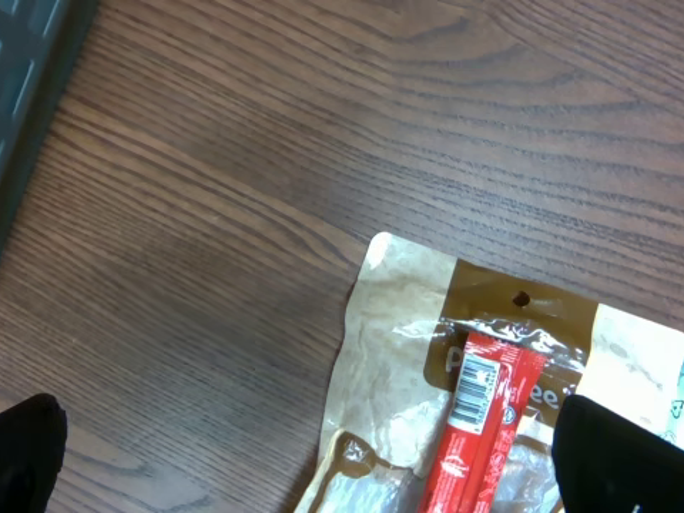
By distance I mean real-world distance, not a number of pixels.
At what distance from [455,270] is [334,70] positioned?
0.118m

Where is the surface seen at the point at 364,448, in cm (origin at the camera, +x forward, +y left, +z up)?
(24.6, -1.1, -10.1)

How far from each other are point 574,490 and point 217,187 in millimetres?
200

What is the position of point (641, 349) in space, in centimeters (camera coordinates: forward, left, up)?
(23.0, -14.1, -4.4)

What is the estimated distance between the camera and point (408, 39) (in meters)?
0.235

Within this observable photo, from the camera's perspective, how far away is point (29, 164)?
22.3 cm

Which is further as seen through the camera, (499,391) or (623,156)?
(623,156)

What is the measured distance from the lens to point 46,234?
0.236 metres

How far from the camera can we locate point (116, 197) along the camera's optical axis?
23.6 cm

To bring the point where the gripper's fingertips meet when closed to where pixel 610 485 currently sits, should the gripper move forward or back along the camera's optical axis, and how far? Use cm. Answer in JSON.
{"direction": "back", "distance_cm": 1.8}

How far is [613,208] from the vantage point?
242 millimetres

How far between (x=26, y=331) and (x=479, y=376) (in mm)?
236

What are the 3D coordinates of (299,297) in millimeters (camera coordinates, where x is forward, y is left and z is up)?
(241, 22, -21)

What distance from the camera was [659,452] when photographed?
7.2cm

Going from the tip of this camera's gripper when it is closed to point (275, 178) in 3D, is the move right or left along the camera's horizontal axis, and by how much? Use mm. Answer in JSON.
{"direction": "left", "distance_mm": 25}

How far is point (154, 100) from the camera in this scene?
0.233 m

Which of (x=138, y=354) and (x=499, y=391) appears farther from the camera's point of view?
(x=138, y=354)

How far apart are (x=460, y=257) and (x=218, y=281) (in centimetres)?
12.6

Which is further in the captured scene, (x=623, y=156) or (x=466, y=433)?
(x=623, y=156)

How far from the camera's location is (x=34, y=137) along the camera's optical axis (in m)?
0.216

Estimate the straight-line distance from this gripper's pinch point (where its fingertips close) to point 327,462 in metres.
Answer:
0.167

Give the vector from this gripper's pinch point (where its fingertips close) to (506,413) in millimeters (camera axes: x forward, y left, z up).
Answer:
(113, -80, -35)

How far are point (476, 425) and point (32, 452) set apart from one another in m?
0.179

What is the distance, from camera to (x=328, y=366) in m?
0.244

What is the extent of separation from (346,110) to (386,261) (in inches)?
3.13
